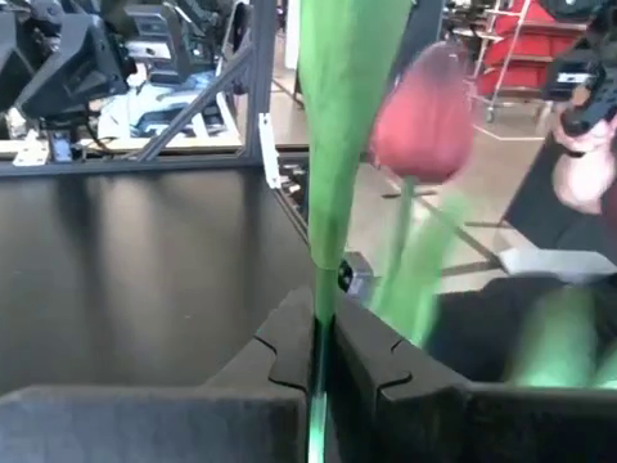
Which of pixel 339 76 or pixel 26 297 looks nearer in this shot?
pixel 339 76

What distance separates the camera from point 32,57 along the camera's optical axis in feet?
0.963

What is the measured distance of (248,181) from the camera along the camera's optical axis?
2.613 ft

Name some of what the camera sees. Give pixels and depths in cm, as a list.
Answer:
- green stem (328, 154): 7.9 cm

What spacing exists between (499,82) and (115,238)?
4.840 meters

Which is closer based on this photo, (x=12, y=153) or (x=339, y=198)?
(x=339, y=198)

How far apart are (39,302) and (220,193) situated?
356 mm

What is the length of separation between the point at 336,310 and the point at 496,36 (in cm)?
507.7

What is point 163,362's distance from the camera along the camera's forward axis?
40.8 cm

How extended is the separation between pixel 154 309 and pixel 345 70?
1.489 ft

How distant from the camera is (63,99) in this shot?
275 mm

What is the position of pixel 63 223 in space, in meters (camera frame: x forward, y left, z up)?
(0.591, 0.363, 0.012)

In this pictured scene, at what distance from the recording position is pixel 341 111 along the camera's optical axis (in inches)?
2.97

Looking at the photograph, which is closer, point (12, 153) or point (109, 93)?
point (109, 93)

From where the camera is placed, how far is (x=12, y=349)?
15.42 inches

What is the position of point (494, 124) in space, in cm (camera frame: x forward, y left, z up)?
(478.3, -206.2, 119.8)

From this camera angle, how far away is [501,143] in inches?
166.23

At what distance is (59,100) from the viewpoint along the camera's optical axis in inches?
10.73
